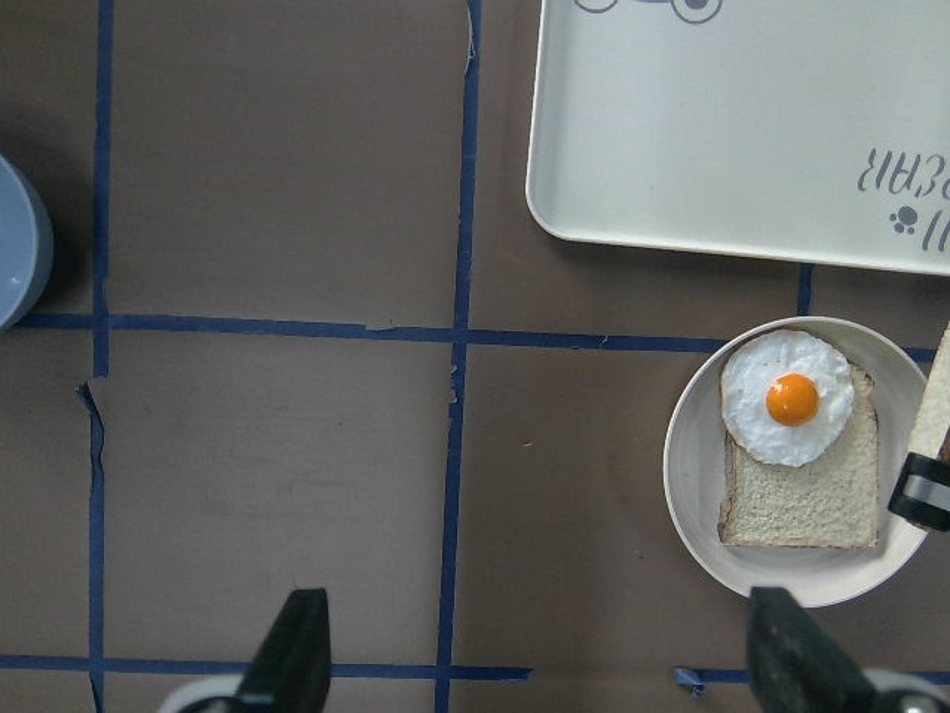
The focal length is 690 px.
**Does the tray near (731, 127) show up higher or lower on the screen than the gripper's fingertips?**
The tray near (731, 127) is higher in the image.

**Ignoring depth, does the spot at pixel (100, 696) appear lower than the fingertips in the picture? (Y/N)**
Y.

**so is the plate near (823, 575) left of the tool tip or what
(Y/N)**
N

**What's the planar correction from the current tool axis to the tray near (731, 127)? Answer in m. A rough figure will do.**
To center the tray near (731, 127) on the tool axis, the gripper moves 0.16 m to the right and 0.18 m up.

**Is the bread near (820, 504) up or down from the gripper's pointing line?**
In the gripper frame, the vertical direction toward the bread near (820, 504) is down.

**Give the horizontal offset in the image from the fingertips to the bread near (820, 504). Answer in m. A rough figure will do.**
0.22 m to the right to line up with the bread near (820, 504).

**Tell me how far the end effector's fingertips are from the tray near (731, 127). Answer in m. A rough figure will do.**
I'd put it at 0.41 m.

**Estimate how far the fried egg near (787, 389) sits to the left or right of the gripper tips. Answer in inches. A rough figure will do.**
About 7 in to the right, I think.

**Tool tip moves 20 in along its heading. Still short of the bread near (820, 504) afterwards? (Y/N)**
N

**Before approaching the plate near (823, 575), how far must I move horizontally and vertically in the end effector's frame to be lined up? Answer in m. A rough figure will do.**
In gripper coordinates, pointing the fingers straight at the plate near (823, 575) calls for a shift of 0.23 m to the right and 0.13 m down.

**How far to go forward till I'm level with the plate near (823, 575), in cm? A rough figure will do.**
Roughly 31 cm.

